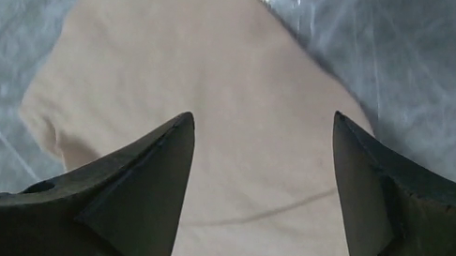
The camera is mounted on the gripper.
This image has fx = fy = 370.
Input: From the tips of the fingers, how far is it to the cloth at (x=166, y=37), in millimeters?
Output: About 85 mm.
